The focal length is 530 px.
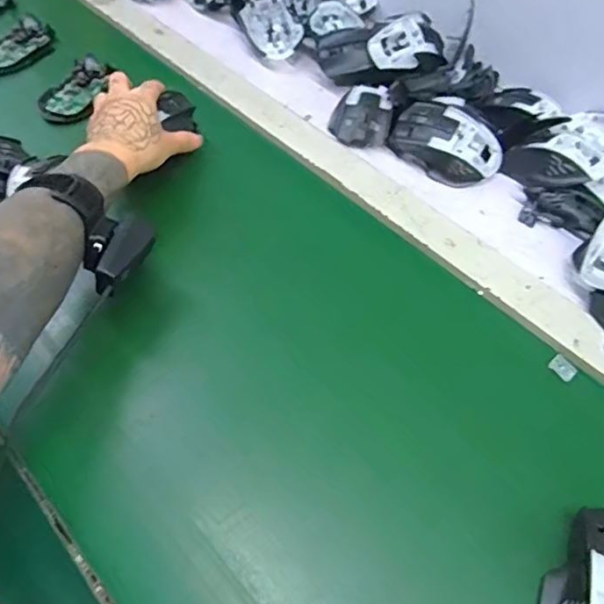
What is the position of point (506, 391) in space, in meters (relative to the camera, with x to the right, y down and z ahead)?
(0.268, 0.119, 0.705)

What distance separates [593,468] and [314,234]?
0.449m

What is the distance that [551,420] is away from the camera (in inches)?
26.13

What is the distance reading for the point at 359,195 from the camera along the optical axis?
1.919ft

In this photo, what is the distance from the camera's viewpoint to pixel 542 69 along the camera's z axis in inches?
28.38

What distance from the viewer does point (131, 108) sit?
520 mm

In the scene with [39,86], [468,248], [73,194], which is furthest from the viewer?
[39,86]

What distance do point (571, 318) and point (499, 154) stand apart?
0.684 ft

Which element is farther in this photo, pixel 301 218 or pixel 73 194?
pixel 301 218

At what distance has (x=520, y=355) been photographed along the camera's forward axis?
27.75 inches

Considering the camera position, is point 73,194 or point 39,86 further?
point 39,86

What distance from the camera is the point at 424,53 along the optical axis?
67.2 cm

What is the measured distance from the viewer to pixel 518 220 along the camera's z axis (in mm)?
580

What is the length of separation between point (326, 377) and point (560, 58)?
1.653 ft

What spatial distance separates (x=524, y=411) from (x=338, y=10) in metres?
0.588

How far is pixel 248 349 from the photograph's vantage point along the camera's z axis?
744 millimetres

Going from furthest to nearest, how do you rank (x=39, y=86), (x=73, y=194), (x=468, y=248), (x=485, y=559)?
(x=39, y=86) → (x=485, y=559) → (x=468, y=248) → (x=73, y=194)

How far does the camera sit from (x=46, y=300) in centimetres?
36.0

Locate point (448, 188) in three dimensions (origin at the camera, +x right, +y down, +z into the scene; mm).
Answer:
(159, -123, 603)

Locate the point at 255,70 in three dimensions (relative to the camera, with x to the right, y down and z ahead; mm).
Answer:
(-63, -302, 727)

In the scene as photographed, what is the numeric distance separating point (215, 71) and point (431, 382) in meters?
0.507

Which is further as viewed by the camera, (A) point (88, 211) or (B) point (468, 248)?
(B) point (468, 248)

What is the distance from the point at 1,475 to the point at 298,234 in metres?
0.501
